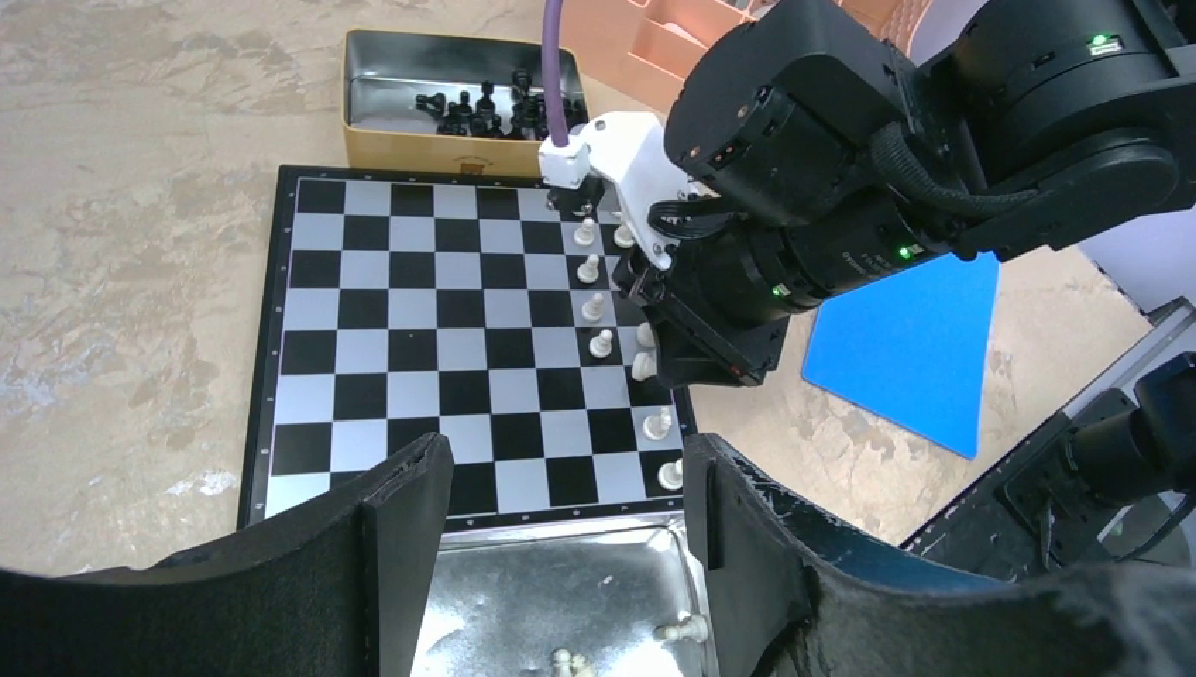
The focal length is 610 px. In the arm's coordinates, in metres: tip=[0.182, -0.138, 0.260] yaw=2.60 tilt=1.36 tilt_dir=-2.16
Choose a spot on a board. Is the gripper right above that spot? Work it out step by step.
Board: at (423, 339)
Spot straight below the gripper: (498, 589)
Offset right in the image ≈ -0.064 m
Offset up in the image ≈ 0.152 m
Image right, in the arm's axes = (cos(yaw), sin(yaw)) = (cos(2.60), sin(2.60)) = (-0.857, 0.516)
Image up, in the arm's axes = (-sin(yaw), cos(yaw)) = (-0.516, -0.857)
Move = offset right * image right + offset up * image up = -0.064 * (-0.857, 0.516) + 0.152 * (-0.516, -0.857) = (-0.024, -0.163) m
New position = tip + move = (0.182, -0.138) + (-0.024, -0.163) = (0.158, -0.301) m
Length of the move = sqrt((-0.024)^2 + (-0.163)^2) = 0.165 m
Lined up (within 0.02 m)? 0.165 >= 0.02, so no
